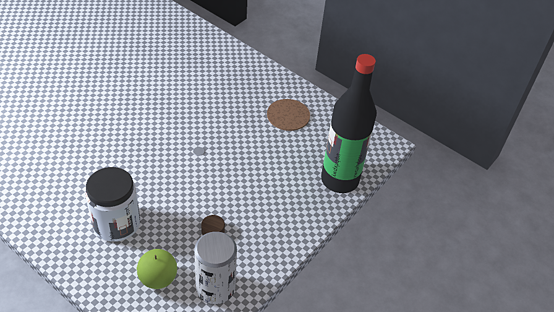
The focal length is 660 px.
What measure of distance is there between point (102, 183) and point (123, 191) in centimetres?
4.0

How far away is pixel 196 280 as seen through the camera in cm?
107.8

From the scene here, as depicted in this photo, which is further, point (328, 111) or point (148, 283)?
point (328, 111)

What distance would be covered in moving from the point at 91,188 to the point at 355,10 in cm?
159.6

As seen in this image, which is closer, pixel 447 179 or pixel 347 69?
pixel 447 179

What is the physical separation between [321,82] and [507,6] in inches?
34.87

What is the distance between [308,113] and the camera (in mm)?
1412

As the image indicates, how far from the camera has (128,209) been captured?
3.671 feet

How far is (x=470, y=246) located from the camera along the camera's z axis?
224.7 centimetres

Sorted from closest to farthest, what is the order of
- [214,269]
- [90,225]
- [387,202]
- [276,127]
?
[214,269]
[90,225]
[276,127]
[387,202]

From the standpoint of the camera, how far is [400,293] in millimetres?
2109

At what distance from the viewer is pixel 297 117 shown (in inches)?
55.14

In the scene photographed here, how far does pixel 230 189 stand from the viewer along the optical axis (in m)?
1.27

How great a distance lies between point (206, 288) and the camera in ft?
3.50

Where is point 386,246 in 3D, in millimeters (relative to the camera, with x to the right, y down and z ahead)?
(365, 303, 2223)

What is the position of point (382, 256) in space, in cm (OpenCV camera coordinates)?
(34.8, 33.2, 219.6)

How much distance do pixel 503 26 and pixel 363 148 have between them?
1.13m
